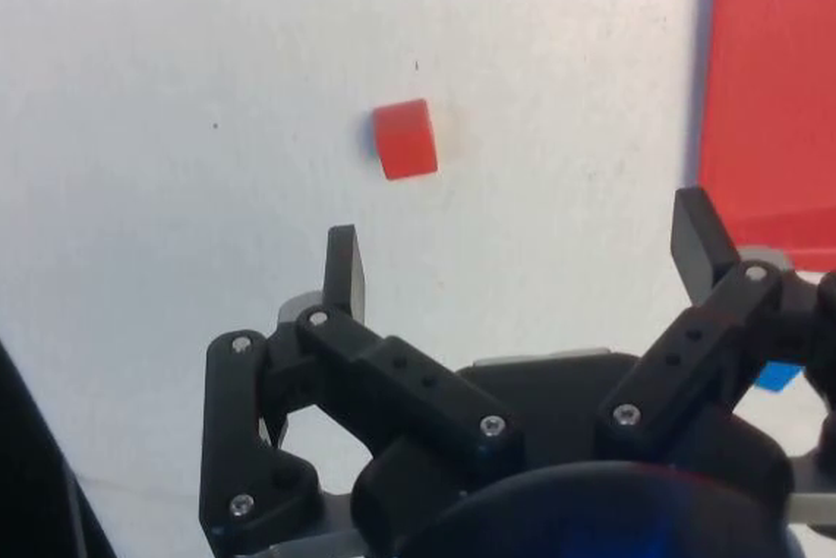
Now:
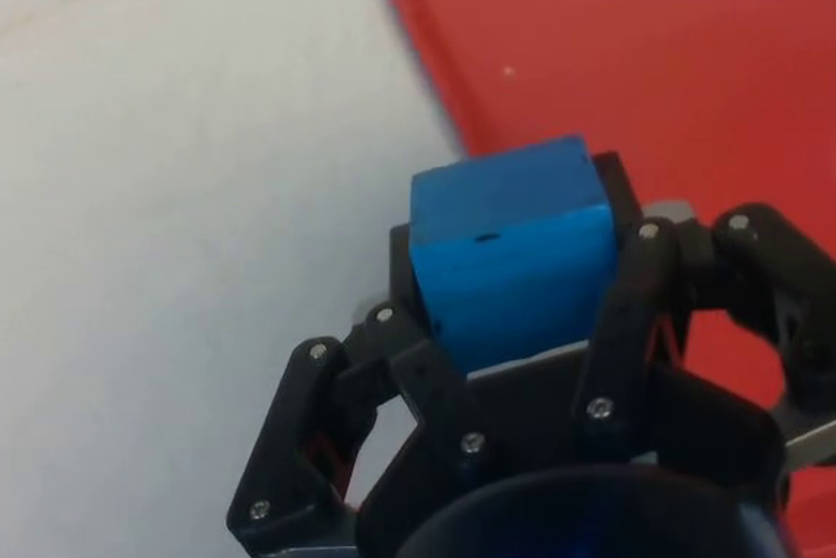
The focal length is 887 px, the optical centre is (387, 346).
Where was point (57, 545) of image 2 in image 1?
[130, 65]
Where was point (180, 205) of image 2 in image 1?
out of view
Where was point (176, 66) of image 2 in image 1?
out of view
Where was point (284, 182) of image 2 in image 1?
out of view
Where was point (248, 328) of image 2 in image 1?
out of view
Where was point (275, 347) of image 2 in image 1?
out of view
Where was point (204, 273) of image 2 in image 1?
out of view
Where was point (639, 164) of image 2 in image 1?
out of view
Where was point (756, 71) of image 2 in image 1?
out of view
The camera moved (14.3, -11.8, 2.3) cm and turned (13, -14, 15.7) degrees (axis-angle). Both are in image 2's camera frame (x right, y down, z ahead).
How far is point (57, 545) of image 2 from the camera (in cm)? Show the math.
Same point in image 1: (130, 65)
Lens distortion: small
Corrected for the turn = (130, 65) rotated by (-13, 14, -15.7) degrees = (323, 325)
Parallax in x = 323 − 57 = 266 px
Pixels from centre = 323 − 387 = -64 px
Depth = (focal length × move right − pixels from centre × move ahead) ÷ parallax = (887 × 14.3 − (-64) × 2.3) ÷ 266 = (12684.1 − (-147.2)) ÷ 266 = 12831.3 ÷ 266 = 48.2 cm
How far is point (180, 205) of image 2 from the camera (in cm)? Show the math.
Same point in image 1: out of view, so can't triangulate
Depth ≈ 38.2 cm
